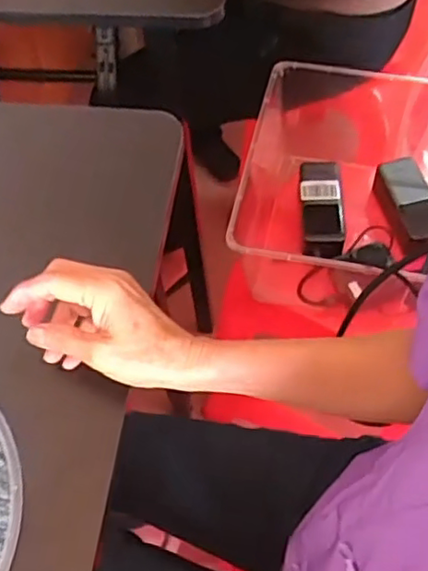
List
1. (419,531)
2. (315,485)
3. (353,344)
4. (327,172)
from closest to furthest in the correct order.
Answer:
(419,531)
(353,344)
(315,485)
(327,172)

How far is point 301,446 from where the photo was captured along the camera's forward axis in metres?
0.603

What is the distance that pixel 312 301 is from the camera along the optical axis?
78.5cm

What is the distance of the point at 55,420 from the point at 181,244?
803 millimetres

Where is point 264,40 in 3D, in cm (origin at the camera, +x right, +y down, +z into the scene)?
(7.3, -35.2, 92.3)

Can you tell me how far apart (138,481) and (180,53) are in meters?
0.635

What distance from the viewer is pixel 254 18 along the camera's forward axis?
0.903 meters

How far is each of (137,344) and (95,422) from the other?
0.275ft

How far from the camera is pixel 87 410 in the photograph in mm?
462

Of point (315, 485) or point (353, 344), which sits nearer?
point (353, 344)

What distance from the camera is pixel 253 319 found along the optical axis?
91.7 centimetres

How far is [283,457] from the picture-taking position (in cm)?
59.8

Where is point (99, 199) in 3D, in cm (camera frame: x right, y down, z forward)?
(-10.6, -7.8, 58.6)

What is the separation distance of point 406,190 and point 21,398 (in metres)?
0.582

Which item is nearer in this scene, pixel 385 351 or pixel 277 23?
pixel 385 351

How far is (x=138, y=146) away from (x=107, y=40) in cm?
30.9

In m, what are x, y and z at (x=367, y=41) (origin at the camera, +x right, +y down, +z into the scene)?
(0.223, -0.351, 0.924)

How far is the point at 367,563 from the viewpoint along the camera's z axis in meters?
0.331

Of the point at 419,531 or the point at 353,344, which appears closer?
the point at 419,531

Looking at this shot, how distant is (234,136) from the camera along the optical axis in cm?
147.5

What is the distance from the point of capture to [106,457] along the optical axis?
1.406 ft

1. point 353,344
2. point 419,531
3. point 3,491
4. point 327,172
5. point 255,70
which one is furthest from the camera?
point 255,70

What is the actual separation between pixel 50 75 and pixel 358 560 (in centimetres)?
73.7
